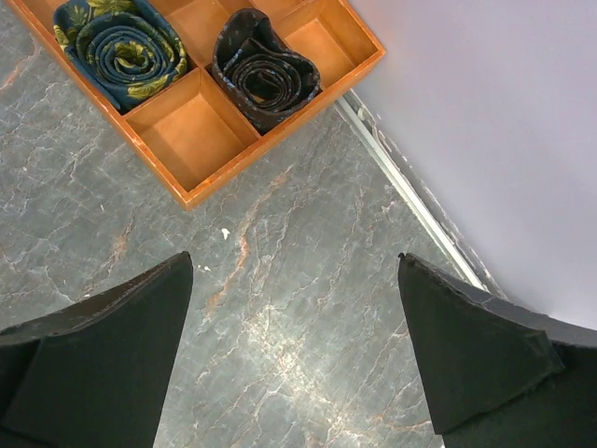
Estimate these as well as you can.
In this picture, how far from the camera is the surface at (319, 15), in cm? About 40.6 cm from the camera.
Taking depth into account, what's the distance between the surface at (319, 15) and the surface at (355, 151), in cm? About 15.8 cm, straight-line.
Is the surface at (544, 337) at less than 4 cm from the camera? nope
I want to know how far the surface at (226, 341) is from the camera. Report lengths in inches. Approximately 13.5 in.
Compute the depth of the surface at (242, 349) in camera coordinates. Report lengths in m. Estimated at 0.347 m.
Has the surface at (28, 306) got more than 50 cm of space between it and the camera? nope
